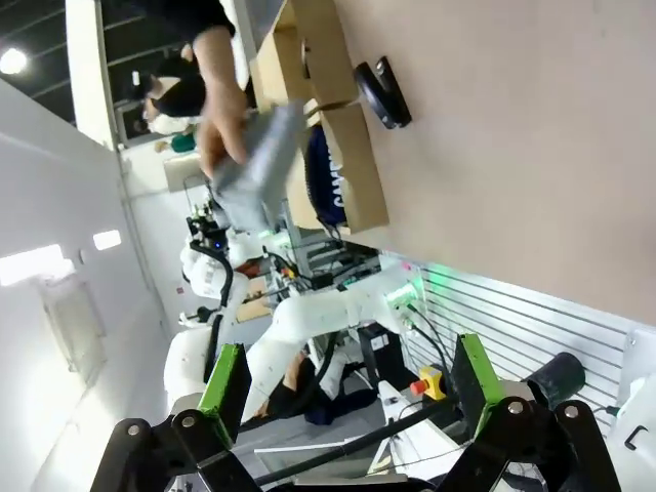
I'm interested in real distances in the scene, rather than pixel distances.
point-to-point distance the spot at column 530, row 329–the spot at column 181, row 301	19.1 ft
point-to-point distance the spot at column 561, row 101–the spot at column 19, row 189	11.0 ft
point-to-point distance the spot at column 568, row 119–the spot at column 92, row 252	13.9 ft
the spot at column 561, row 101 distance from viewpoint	0.9 ft
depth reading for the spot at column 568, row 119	0.9 ft
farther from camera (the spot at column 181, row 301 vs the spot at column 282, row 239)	The spot at column 181, row 301
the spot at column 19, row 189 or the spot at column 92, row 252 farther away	The spot at column 92, row 252
